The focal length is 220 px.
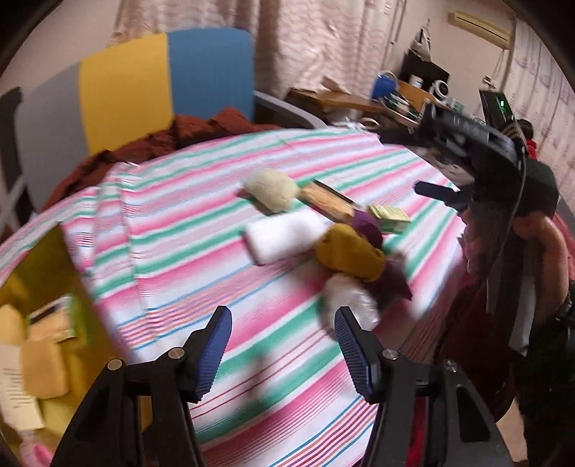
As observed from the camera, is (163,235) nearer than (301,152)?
Yes

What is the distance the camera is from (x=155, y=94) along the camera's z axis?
1.899 ft

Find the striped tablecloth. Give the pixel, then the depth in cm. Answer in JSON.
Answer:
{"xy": [187, 230], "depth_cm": 25.8}

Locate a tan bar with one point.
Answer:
(43, 366)

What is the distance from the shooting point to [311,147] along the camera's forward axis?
448 millimetres

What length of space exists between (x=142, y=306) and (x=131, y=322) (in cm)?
2.1

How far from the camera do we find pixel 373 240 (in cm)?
25.0

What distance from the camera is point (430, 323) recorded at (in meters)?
0.211

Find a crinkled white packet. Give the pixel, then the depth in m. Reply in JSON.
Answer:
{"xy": [350, 300], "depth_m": 0.191}

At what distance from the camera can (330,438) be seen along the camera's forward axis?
0.432ft

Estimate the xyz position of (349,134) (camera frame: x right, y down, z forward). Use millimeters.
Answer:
(191, -335, 554)

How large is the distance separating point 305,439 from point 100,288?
25.4cm

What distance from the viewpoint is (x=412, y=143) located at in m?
0.140

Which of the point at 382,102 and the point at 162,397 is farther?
the point at 382,102

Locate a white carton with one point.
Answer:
[14, 399]

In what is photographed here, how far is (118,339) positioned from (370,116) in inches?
55.32

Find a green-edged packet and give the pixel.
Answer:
[58,316]

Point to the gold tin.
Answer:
(39,266)

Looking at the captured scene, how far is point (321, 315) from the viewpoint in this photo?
8.22 inches

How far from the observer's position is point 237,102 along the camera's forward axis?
790 millimetres

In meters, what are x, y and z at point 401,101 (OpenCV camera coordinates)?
(0.922, -1.165, 1.248)

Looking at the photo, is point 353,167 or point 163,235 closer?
point 163,235

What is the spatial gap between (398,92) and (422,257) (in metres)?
1.965
